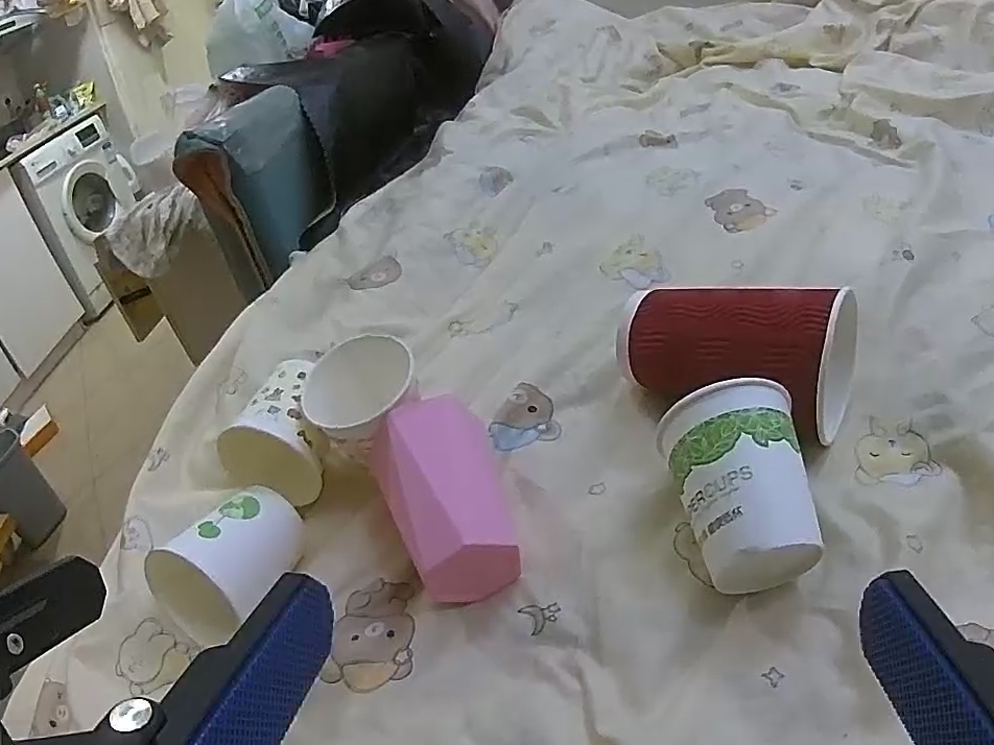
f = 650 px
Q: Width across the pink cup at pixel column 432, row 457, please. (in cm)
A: 5.8 centimeters
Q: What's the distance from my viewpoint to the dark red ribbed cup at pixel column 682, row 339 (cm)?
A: 34.9 centimeters
